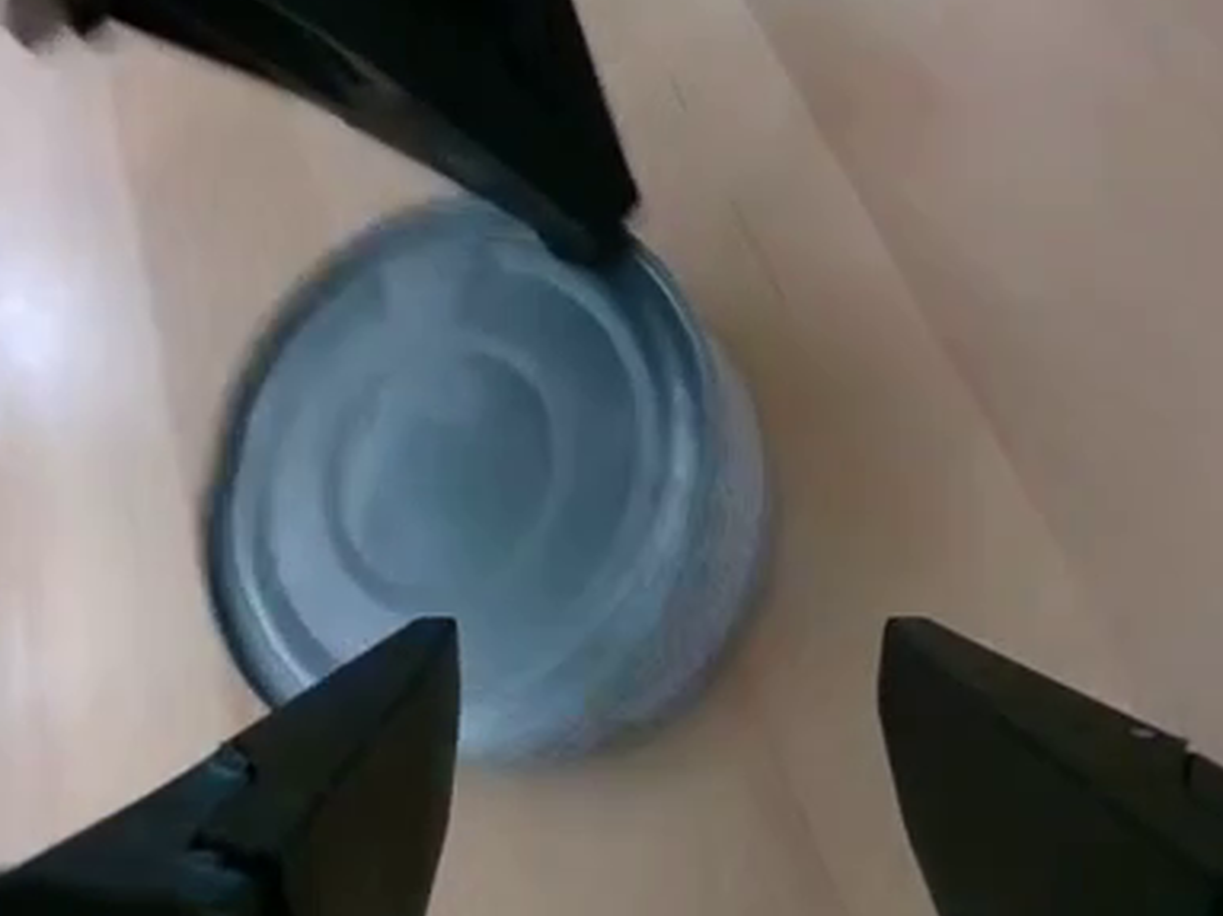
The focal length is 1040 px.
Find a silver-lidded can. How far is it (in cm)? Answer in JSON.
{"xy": [490, 467], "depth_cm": 15.2}
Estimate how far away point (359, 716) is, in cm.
8.1
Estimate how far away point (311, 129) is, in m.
0.225
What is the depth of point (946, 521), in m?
0.148
